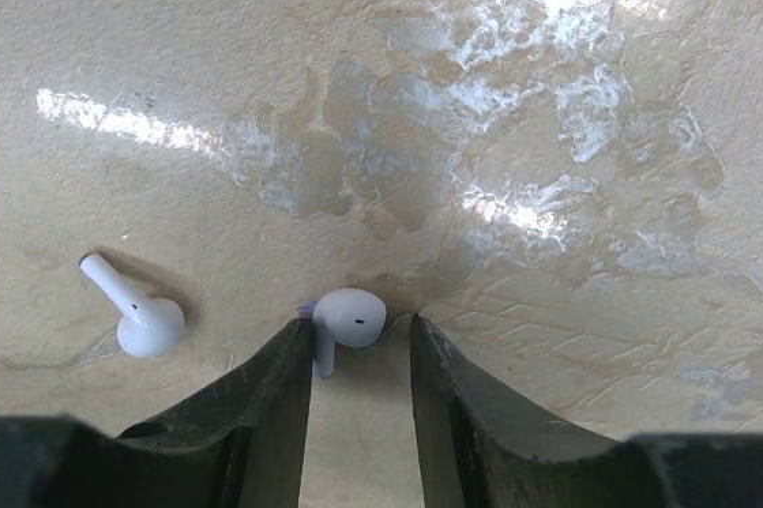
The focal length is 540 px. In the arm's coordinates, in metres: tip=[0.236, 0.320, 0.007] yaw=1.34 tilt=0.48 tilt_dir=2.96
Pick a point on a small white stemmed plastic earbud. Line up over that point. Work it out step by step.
Small white stemmed plastic earbud: at (352, 316)
Going straight down, the gripper lands at: (358, 330)
Offset right in the image ≈ -0.001 m
Offset up in the image ≈ 0.006 m
Image right, in the arm's axes = (cos(yaw), sin(yaw)) = (cos(1.34), sin(1.34)) = (0.229, 0.973)
Image up, in the arm's axes = (-sin(yaw), cos(yaw)) = (-0.973, 0.229)
Move = offset right × image right + offset up × image up = -0.001 × (0.229, 0.973) + 0.006 × (-0.973, 0.229) = (-0.006, 0.000) m
Target = tip + move = (0.236, 0.320) + (-0.006, 0.000) = (0.230, 0.320) m
Distance to move = √((-0.006)² + 0.000²) = 0.006 m
Lined up to begin with (within 0.02 m)? 0.006 < 0.02, so yes
